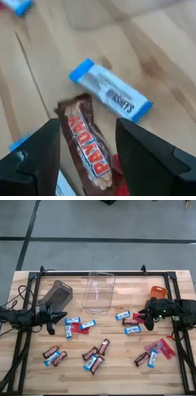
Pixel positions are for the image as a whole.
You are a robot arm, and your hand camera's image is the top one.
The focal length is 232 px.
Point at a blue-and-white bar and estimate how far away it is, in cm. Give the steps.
Position in the image: (110, 90)
Endpoints: (77, 66), (144, 115)
Size in pixels = sqrt((144 - 77)**2 + (115 - 66)**2) = 83 px
True size ~ 8.6 cm
Depth = focal length * true size / size in pixels = 232 * 8.6 / 83 = 24.0 cm
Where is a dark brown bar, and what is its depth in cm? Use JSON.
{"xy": [87, 145], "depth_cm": 21.0}
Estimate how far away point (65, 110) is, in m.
0.23
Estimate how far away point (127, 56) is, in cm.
25.7
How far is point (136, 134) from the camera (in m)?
0.09
